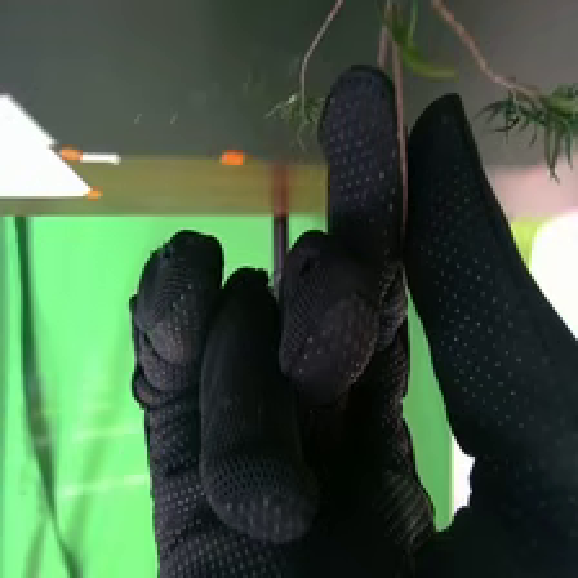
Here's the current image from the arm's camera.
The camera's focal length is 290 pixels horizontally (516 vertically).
If you measured from the camera, would the point at (233, 143) or the point at (9, 362) be closer? Use a full sentence. Comparing the point at (233, 143) and the point at (9, 362), the smaller distance from the camera belongs to the point at (233, 143).
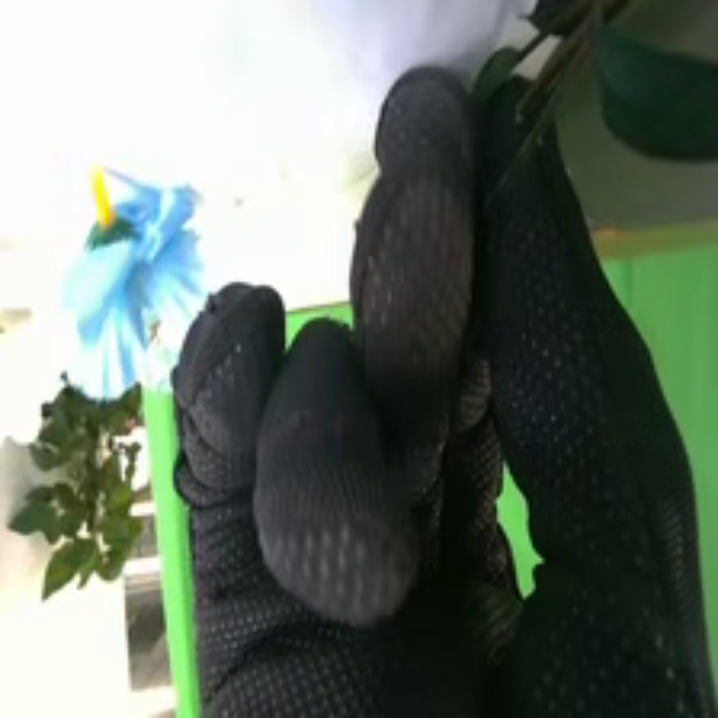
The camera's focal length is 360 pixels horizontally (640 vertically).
If you measured from the camera, would the point at (168, 601) or the point at (107, 597) be closer? Use a full sentence. Comparing the point at (168, 601) and the point at (107, 597), the smaller distance from the camera belongs to the point at (168, 601).
